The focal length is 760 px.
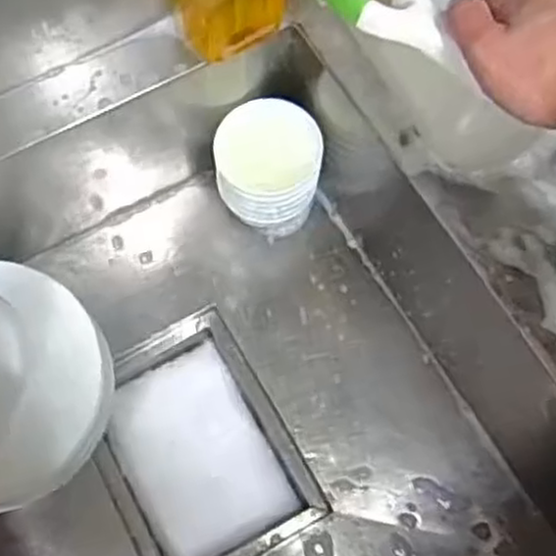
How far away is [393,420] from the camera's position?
2.611ft

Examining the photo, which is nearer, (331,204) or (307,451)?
(307,451)

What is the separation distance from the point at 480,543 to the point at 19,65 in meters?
0.619

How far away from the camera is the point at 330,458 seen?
2.542 feet

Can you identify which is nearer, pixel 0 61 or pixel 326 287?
pixel 0 61

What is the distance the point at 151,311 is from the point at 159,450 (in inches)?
5.94

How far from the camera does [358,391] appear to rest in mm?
803

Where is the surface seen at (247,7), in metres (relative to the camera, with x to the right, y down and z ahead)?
(-0.028, -0.242, 0.671)

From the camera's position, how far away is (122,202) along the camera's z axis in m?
0.858

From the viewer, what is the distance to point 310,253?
0.848 meters

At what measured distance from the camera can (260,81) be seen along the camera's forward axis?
0.774 m

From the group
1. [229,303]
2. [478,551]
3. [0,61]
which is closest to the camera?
[0,61]

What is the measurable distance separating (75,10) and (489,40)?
374 mm

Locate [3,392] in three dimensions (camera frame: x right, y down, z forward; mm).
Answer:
(-239, 100, 647)

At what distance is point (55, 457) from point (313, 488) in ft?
0.855

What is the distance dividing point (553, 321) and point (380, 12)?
29.0 cm

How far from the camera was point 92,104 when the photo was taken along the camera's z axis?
0.673 meters

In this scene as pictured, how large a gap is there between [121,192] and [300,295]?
240 mm

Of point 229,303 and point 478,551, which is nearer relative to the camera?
point 478,551

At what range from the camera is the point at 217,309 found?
82.1 cm

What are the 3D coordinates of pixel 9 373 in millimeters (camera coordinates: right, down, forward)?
(-236, 83, 654)

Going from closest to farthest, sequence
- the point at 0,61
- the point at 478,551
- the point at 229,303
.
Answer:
the point at 0,61 → the point at 478,551 → the point at 229,303

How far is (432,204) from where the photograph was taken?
2.133ft
